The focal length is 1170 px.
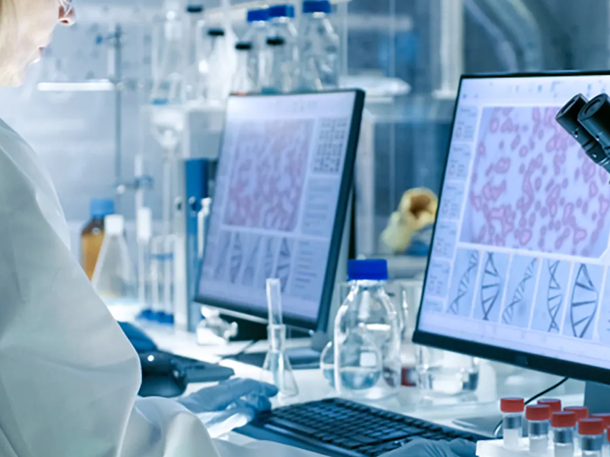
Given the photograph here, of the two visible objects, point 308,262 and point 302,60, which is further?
point 302,60

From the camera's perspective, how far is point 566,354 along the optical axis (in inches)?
51.8

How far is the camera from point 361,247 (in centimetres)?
354

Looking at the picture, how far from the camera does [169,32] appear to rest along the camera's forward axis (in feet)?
10.5

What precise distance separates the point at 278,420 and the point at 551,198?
437 millimetres

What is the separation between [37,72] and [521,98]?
139 inches

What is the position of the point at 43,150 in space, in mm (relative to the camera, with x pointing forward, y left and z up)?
(5228, 1167, 349)

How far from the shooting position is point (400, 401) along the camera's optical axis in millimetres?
1693

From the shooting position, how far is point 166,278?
8.57 feet

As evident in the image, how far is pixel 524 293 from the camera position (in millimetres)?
1402

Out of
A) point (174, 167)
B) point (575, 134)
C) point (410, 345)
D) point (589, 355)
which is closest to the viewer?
point (575, 134)

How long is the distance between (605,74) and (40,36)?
0.64 metres

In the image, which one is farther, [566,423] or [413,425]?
[413,425]

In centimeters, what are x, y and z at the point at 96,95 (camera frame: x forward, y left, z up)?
(530, 95, 60)

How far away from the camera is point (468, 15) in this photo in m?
5.30

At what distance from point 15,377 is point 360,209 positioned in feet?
6.77

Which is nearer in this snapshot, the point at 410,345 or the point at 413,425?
the point at 413,425

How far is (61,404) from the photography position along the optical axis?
0.96 meters

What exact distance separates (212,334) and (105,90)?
2.93 metres

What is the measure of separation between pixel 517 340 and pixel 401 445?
8.8 inches

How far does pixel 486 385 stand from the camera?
1739 millimetres

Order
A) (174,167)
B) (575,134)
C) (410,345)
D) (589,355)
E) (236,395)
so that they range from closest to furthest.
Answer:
(575,134)
(589,355)
(236,395)
(410,345)
(174,167)

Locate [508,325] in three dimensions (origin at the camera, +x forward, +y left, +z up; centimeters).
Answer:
(141, -25, -12)
